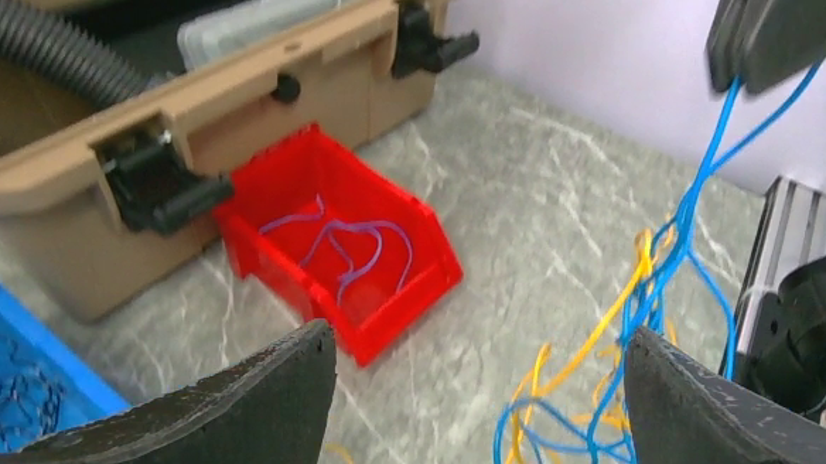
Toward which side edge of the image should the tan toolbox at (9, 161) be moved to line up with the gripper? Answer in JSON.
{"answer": "right"}
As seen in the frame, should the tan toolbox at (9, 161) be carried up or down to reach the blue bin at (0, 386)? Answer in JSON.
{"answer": "down"}
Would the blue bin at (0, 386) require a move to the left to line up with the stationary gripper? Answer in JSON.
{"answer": false}
